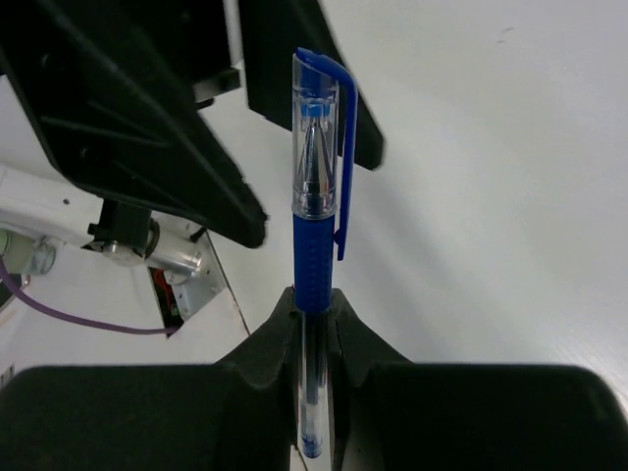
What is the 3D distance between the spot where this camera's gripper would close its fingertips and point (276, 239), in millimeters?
384

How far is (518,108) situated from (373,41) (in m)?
0.240

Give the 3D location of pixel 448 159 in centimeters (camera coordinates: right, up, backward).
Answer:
(14.6, 9.2, -44.0)

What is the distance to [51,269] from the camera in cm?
79.3

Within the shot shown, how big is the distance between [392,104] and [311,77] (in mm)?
456

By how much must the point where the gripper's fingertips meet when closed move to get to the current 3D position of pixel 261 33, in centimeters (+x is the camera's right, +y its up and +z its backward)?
(-2.1, 10.4, -0.3)

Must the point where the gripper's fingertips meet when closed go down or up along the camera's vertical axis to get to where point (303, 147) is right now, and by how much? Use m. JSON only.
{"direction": "up", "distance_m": 0.042}

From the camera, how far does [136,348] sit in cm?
59.2

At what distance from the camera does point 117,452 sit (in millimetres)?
30

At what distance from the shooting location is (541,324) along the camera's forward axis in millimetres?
347

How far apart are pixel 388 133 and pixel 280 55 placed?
1.182ft

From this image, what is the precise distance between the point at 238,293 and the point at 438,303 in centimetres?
26.9

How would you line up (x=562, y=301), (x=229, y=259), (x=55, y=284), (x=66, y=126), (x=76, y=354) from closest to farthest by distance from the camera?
(x=66, y=126), (x=562, y=301), (x=229, y=259), (x=76, y=354), (x=55, y=284)

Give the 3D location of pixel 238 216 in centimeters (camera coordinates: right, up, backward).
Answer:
(-2.3, 0.7, -10.8)

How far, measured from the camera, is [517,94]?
42.4 centimetres

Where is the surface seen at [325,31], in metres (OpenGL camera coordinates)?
(0.001, 0.076, -0.139)

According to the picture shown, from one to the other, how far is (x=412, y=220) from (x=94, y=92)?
366 millimetres

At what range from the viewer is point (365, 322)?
1.410 ft

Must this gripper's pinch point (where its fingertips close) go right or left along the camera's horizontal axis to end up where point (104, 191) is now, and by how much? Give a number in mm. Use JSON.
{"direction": "left", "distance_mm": 70}

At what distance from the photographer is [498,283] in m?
0.375

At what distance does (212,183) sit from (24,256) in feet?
2.875

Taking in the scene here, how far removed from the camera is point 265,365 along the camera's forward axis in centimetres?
7.7

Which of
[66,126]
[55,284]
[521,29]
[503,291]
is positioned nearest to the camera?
[66,126]

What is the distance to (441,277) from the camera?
1.328 ft

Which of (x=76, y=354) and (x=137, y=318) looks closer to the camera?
(x=137, y=318)

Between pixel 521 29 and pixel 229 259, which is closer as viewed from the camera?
pixel 521 29
